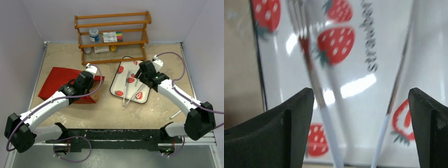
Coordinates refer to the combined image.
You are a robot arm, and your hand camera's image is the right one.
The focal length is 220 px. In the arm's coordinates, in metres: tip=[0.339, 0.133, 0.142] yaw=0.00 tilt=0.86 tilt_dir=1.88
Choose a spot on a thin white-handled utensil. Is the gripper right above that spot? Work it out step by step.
Thin white-handled utensil: pixel (402, 61)
Where the gripper would land: (396, 73)
Offset right in the image ≈ 0.006 m
Offset up in the image ≈ 0.015 m
Image right, in the arm's axes = (cos(yaw), sin(yaw)) = (cos(0.00), sin(0.00)) = (1.000, 0.000)
Image up, in the arm's axes = (-sin(yaw), cos(yaw)) = (0.000, 1.000)
Move = offset right × image right + offset up × image up = 0.006 × (1.000, 0.000) + 0.015 × (0.000, 1.000) = (0.006, 0.015) m
Goal = tip + move = (0.339, 0.133) + (0.006, 0.015) = (0.345, 0.148) m
Distance to move = √(0.006² + 0.015²) = 0.016 m
Lined up (within 0.02 m)? 0.016 < 0.02, so yes
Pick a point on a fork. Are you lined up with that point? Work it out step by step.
Fork: pixel (307, 45)
Where the gripper would land: (396, 73)
Offset right in the image ≈ -0.122 m
Offset up in the image ≈ 0.034 m
Image right, in the arm's axes = (cos(yaw), sin(yaw)) = (cos(0.00), sin(0.00)) = (1.000, 0.000)
Image up, in the arm's axes = (-sin(yaw), cos(yaw)) = (0.000, 1.000)
Move = offset right × image right + offset up × image up = -0.122 × (1.000, 0.000) + 0.034 × (0.000, 1.000) = (-0.122, 0.034) m
Goal = tip + move = (0.339, 0.133) + (-0.122, 0.034) = (0.217, 0.167) m
Distance to move = √((-0.122)² + 0.034²) = 0.127 m
Lined up (within 0.02 m)? 0.127 ≥ 0.02, so no
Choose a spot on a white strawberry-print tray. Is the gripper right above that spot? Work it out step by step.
White strawberry-print tray: pixel (429, 20)
Where the gripper would land: (396, 73)
Offset right in the image ≈ 0.036 m
Offset up in the image ≈ 0.063 m
Image right, in the arm's axes = (cos(yaw), sin(yaw)) = (cos(0.00), sin(0.00)) = (1.000, 0.000)
Image up, in the arm's axes = (-sin(yaw), cos(yaw)) = (0.000, 1.000)
Move = offset right × image right + offset up × image up = 0.036 × (1.000, 0.000) + 0.063 × (0.000, 1.000) = (0.036, 0.063) m
Goal = tip + move = (0.339, 0.133) + (0.036, 0.063) = (0.375, 0.196) m
Distance to move = √(0.036² + 0.063²) = 0.073 m
Lined up (within 0.02 m)? 0.073 ≥ 0.02, so no
